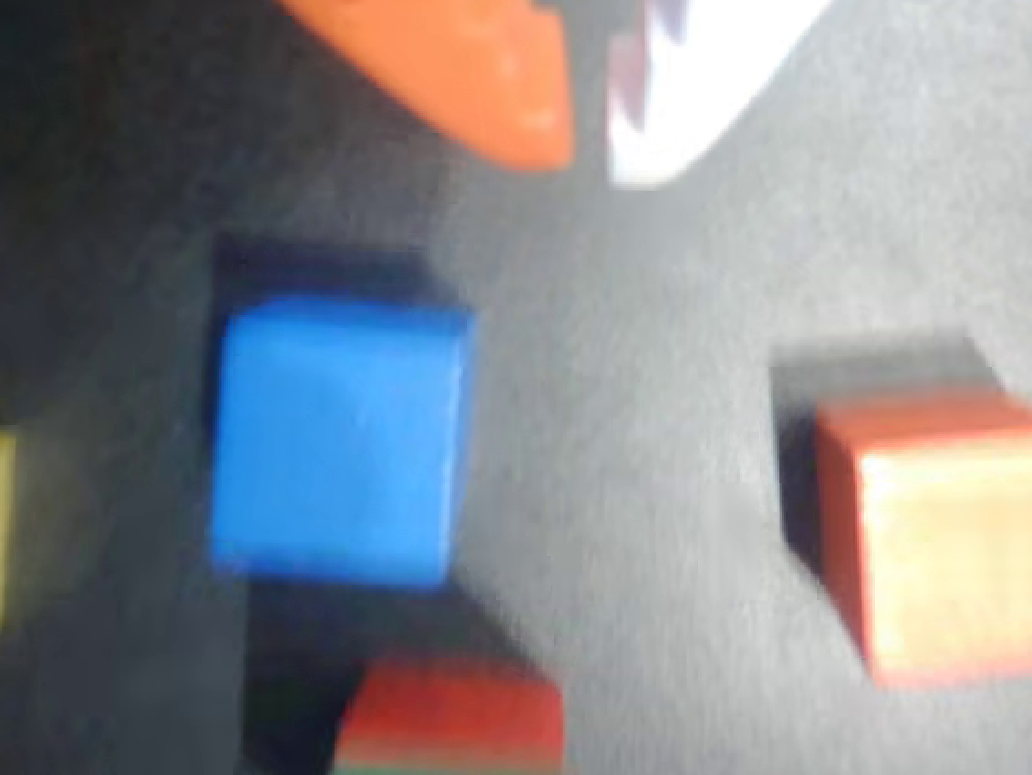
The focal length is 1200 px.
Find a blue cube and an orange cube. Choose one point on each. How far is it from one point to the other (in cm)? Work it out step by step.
Blue cube: at (341, 392), depth ~ 13.9 cm
Orange cube: at (954, 493), depth ~ 14.1 cm
Gap across the image ~ 7.3 cm
Depth gap = 14.1 - 13.9 = 0.2 cm
Total distance = sqrt(gap across the image**2 + depth gap**2) = sqrt(7.3**2 + 0.2**2) = 7.3 cm
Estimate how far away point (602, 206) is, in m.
0.16
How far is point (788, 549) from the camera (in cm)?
17.2
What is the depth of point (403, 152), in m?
0.16
